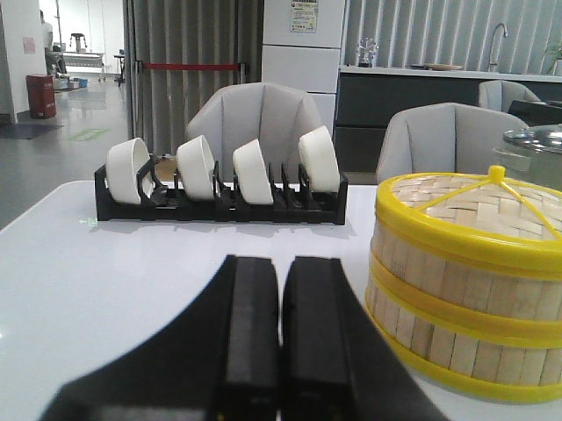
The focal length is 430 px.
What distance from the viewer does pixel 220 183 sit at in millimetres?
791

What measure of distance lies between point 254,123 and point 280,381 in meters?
1.52

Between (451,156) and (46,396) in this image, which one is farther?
(451,156)

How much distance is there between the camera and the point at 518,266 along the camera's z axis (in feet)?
1.07

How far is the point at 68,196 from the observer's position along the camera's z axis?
79.2cm

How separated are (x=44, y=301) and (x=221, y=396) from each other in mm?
475

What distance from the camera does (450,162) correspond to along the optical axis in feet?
3.72

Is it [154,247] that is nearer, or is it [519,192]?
[519,192]

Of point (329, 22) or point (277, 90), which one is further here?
point (329, 22)

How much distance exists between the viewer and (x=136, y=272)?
540 mm

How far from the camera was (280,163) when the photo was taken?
60.62 inches

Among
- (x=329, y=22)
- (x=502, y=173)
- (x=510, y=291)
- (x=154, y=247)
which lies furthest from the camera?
(x=329, y=22)

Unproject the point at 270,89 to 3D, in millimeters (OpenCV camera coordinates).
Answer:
(-40, -368, 1566)

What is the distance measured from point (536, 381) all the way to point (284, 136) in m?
1.24

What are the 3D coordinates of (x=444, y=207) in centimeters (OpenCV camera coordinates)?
(14.4, 1.5, 38.3)

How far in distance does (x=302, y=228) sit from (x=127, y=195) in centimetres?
28.5

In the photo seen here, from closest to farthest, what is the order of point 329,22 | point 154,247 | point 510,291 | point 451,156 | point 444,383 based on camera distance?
point 510,291, point 444,383, point 154,247, point 451,156, point 329,22

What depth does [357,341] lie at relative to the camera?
0.08 meters

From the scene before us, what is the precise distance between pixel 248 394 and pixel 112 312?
43.0 centimetres

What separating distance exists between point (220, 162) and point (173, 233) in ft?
3.00

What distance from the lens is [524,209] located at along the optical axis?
370 millimetres

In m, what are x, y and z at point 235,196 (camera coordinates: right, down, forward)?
(-0.078, 0.010, 0.728)

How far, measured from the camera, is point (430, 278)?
369 millimetres
